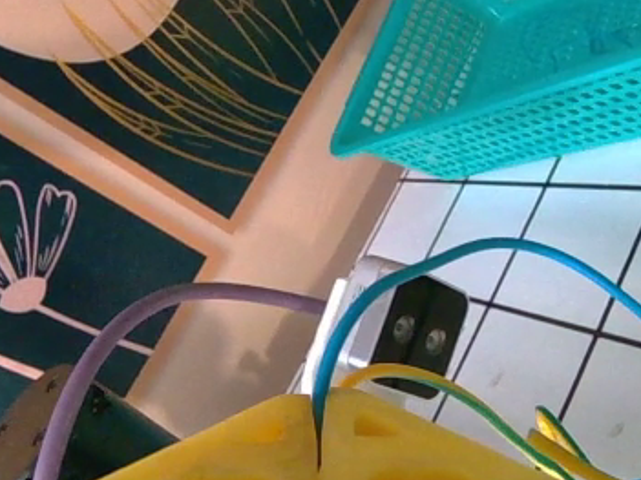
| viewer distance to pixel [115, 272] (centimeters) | 69.6 |
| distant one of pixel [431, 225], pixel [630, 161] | pixel [431, 225] |
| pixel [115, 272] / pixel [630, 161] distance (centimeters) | 46.5 |
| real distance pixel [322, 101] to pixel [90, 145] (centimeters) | 24.7 |
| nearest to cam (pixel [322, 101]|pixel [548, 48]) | pixel [548, 48] |
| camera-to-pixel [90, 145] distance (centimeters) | 67.4 |
